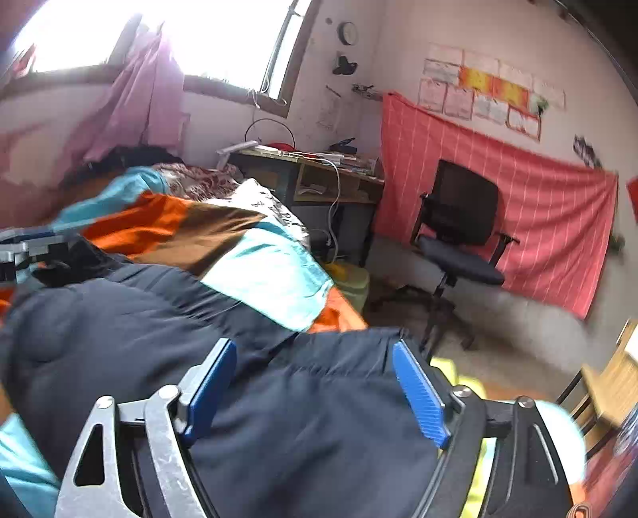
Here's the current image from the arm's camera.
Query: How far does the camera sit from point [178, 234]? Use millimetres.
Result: Looks like 460 millimetres.
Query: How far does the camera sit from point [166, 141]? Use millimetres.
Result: Looks like 596 millimetres.
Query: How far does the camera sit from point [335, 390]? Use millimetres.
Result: Looks like 165 millimetres.
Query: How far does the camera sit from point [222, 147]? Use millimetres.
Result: Looks like 853 millimetres.
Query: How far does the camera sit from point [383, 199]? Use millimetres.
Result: Looks like 1597 millimetres.
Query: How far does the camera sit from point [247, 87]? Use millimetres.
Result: Looks like 793 millimetres.
